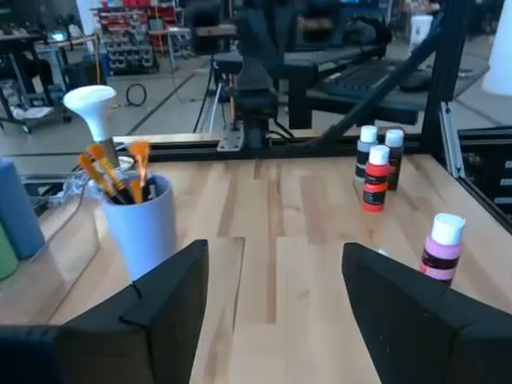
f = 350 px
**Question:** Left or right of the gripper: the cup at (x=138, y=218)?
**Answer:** Easy: left.

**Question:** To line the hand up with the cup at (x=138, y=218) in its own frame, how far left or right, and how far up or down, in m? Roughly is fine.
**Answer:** Move the gripper 0.12 metres left and 0.09 metres down.

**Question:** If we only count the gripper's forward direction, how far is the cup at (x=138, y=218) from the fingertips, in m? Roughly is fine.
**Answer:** It's 0.22 metres.

